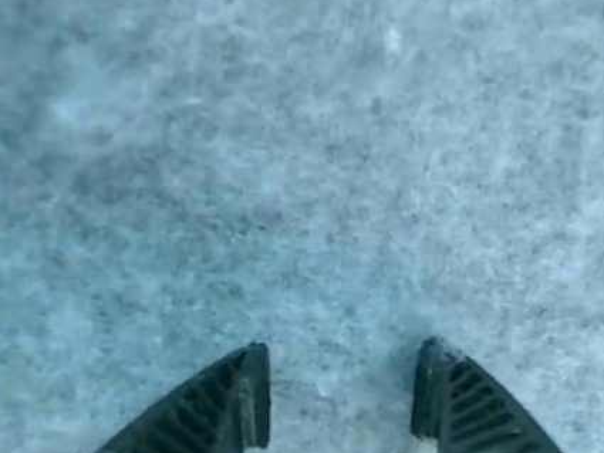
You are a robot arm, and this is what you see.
**Question:** At what distance from the camera does the surface at (492, 24) appear? Reply in plain English.
**Answer:** Estimated at 109 mm.

**Question:** I'd like the distance from the camera to the surface at (412, 415). Reply in plain English.
**Answer:** 119 mm from the camera.

**Question:** How far into the scene is the surface at (539, 297), counting from the camera? Reply in plain English.
**Answer:** About 118 mm from the camera.

**Question:** Estimate the distance that separates the surface at (321, 182) and the surface at (492, 24). Reply in plain English.
**Answer:** approx 39 mm

**Question:** distance from camera to the surface at (563, 178)? Reply in plain English.
**Answer:** Roughly 114 mm from the viewpoint.

**Question:** So how far away from us is the surface at (321, 182) in this picture? Reply in plain English.
**Answer:** Roughly 113 mm.

